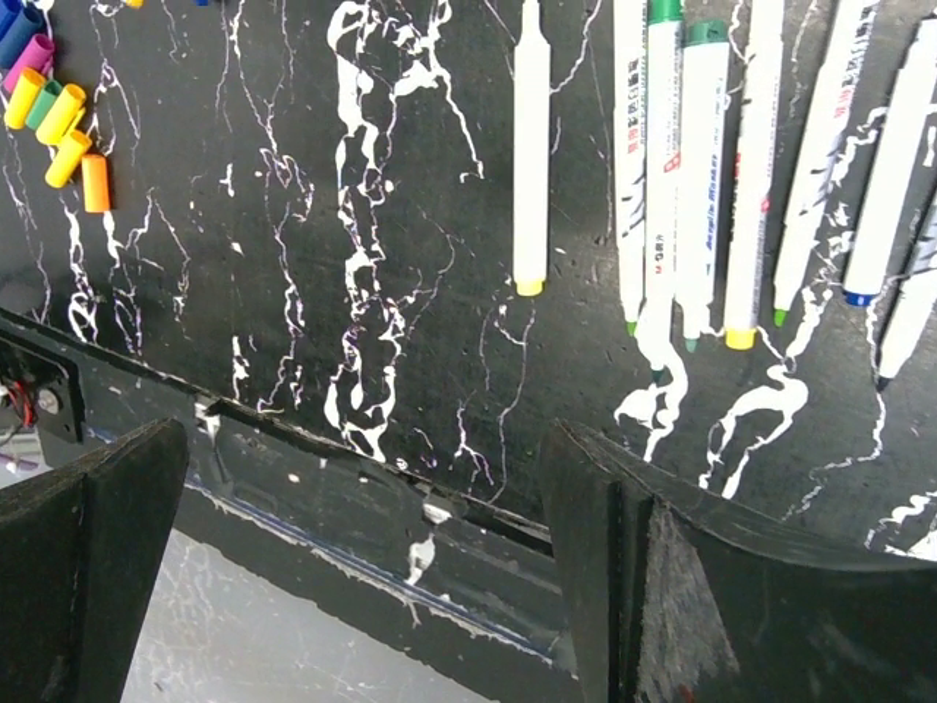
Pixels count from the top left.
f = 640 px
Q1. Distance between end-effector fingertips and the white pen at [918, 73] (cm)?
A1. 18.9

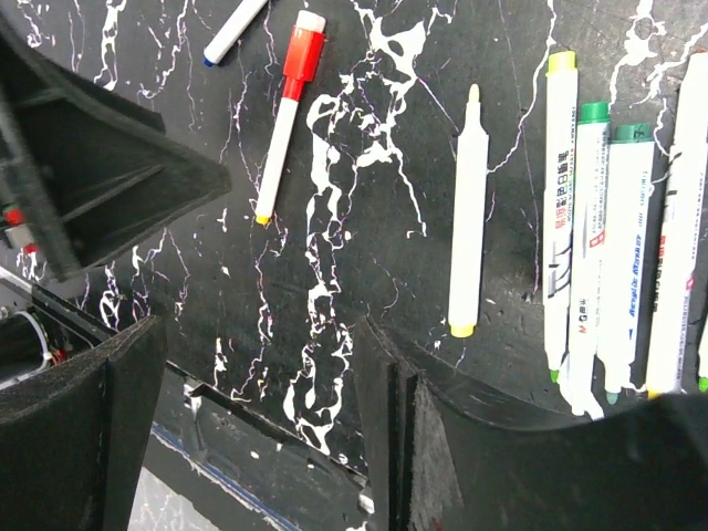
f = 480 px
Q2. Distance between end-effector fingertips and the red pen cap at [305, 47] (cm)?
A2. 15.7

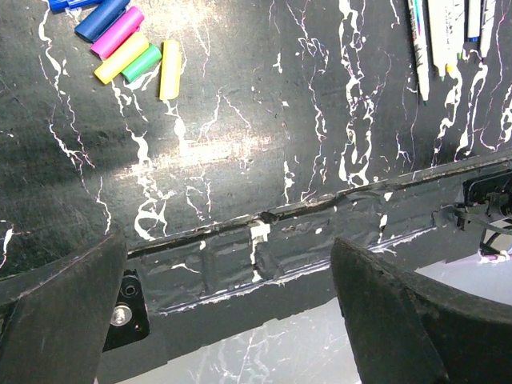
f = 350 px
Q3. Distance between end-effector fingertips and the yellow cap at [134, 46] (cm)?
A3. 16.3

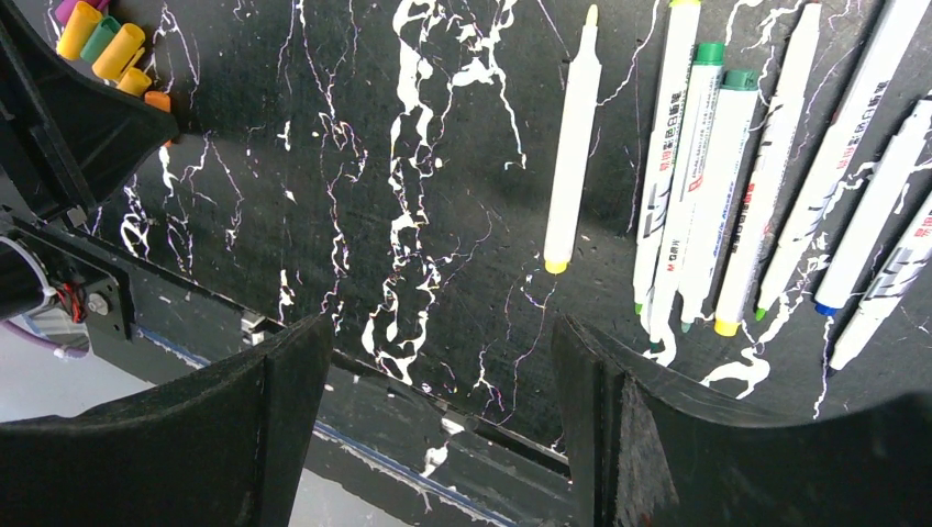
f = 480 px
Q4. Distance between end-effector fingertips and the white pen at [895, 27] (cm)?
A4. 17.3

